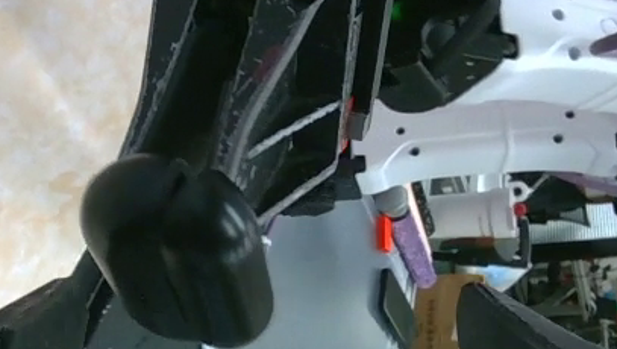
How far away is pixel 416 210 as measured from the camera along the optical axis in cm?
106.6

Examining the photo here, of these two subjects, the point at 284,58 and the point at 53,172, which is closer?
the point at 284,58

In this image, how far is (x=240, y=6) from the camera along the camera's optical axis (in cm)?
19.8

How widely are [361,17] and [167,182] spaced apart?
10.3 cm

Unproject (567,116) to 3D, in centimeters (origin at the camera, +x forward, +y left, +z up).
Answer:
(47.9, -18.2, 4.1)

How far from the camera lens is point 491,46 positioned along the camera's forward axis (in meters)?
0.332

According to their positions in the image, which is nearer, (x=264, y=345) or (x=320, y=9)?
(x=320, y=9)

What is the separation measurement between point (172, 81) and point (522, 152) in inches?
14.15

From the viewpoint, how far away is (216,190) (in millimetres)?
145

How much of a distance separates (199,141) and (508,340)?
106 mm

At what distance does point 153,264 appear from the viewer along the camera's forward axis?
146mm

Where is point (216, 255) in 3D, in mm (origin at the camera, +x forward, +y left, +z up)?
(143, 21, -18)

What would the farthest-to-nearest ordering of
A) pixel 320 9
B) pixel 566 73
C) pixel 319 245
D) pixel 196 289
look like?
1. pixel 319 245
2. pixel 566 73
3. pixel 320 9
4. pixel 196 289

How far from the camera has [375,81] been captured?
22.7 cm

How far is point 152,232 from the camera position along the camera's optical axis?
0.141m

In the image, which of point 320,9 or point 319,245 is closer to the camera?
point 320,9

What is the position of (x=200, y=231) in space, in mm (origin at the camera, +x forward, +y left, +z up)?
(141, 24, -12)

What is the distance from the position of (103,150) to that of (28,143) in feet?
0.236

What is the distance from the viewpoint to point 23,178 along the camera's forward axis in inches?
16.13

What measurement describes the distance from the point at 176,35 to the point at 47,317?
0.091m

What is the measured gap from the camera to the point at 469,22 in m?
0.310

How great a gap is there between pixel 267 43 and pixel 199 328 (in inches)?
3.05

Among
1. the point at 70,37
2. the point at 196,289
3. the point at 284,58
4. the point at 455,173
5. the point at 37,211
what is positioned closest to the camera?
the point at 196,289
